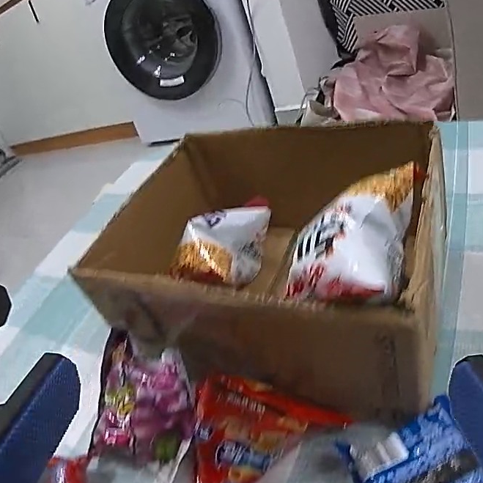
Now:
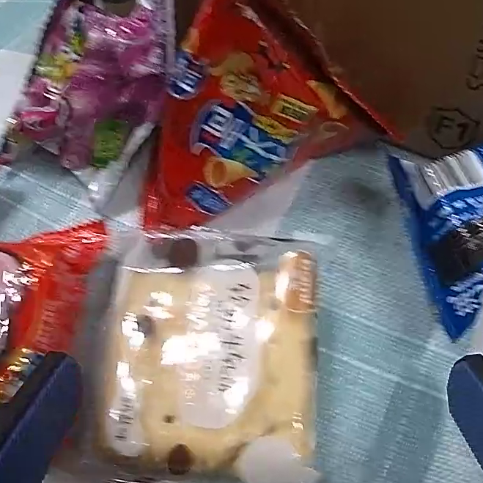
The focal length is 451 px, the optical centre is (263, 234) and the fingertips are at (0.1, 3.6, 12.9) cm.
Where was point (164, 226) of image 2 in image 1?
out of view
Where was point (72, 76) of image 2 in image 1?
[131, 415]
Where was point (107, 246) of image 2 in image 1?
out of view
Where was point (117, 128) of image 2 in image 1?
[168, 439]
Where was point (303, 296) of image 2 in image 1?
out of view
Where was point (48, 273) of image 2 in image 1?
out of view
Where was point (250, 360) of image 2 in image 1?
out of view
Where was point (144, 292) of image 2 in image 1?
out of view
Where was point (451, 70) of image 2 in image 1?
[371, 390]
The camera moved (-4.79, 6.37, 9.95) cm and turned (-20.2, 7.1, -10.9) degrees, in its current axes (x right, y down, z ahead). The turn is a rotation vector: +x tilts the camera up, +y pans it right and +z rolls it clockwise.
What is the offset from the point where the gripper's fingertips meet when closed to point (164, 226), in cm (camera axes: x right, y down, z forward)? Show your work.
Same point in image 1: out of view, so can't triangulate
Depth by eye ≈ 16.1 cm
Right of the camera = (x - centre x) · depth / focal length = (164 - 263) · 16.1 / 451 = -3.5 cm
Down from the camera = (y - centre y) · depth / focal length = (226 - 234) · 16.1 / 451 = -0.3 cm
Offset = (right, down, depth) - fingertips = (-3.5, -0.3, 16.1) - (0.1, 3.6, 12.9) = (-3.6, -3.9, 3.2) cm
Between the fingers? no
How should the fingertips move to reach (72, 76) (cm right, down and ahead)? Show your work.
Same point in image 1: (131, 415)
Lens distortion: too large to triangulate
Depth by eye ≈ 16.0 cm
Right of the camera ≈ -7.6 cm
Down from the camera ≈ -6.3 cm
Offset = (right, down, depth) - fingertips = (-7.6, -6.3, 16.0) - (0.1, 3.6, 12.9) = (-7.7, -9.9, 3.1) cm
Between the fingers? no
